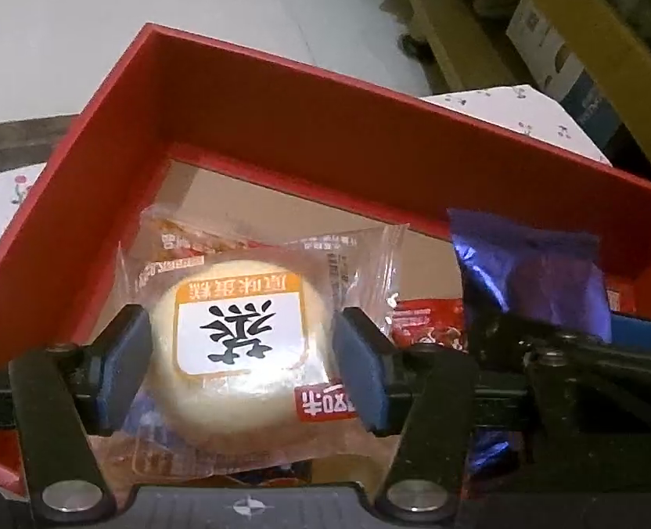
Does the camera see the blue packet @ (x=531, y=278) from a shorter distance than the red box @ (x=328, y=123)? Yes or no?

yes

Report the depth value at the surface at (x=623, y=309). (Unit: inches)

11.5 inches

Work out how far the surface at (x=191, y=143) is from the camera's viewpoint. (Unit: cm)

28.0 centimeters

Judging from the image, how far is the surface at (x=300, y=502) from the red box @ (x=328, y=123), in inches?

8.2 inches

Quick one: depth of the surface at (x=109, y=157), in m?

0.220 meters

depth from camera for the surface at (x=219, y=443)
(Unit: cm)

13.8 centimeters

